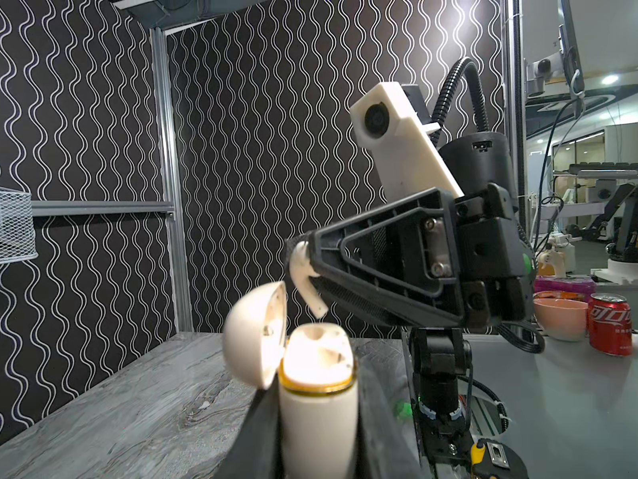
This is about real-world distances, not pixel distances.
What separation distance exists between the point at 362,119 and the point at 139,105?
0.931 m

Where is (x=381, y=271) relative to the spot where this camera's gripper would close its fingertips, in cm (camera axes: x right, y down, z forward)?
(3.3, -3.0, 4.9)

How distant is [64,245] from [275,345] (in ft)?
2.625

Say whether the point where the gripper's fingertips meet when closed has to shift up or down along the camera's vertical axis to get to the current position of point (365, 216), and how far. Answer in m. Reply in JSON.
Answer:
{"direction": "up", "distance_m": 0.056}

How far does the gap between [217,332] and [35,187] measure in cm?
61.0

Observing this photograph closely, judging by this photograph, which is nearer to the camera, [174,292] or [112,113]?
[112,113]

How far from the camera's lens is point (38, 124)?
0.587 meters

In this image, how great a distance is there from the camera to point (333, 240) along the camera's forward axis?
0.374 ft

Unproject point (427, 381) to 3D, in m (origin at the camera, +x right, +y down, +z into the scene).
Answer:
(0.174, 0.211, 0.437)

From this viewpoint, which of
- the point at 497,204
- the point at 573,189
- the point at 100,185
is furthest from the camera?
the point at 100,185

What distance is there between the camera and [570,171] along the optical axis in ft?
1.886

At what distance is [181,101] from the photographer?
889 mm

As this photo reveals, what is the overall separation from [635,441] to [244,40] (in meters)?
1.158

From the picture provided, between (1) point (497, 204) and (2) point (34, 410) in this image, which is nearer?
(1) point (497, 204)

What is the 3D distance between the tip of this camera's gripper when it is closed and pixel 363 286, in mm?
38

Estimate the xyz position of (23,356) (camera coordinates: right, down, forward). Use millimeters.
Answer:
(-597, 220, 565)

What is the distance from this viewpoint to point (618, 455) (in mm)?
382

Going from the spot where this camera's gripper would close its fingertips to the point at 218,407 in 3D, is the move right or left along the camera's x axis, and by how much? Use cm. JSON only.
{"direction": "left", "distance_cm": 19.8}

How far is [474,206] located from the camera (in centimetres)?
14.3

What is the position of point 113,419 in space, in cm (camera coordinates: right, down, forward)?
(-39.3, 32.1, 53.9)

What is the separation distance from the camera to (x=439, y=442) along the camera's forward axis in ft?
1.363

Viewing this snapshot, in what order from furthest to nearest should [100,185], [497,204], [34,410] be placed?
[100,185]
[34,410]
[497,204]

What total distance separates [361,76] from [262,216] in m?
0.479

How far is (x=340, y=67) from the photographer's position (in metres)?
0.723

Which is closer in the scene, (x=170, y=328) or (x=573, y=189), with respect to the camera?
(x=573, y=189)

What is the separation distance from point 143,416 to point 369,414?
2.119 ft

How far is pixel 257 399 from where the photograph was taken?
0.076 m
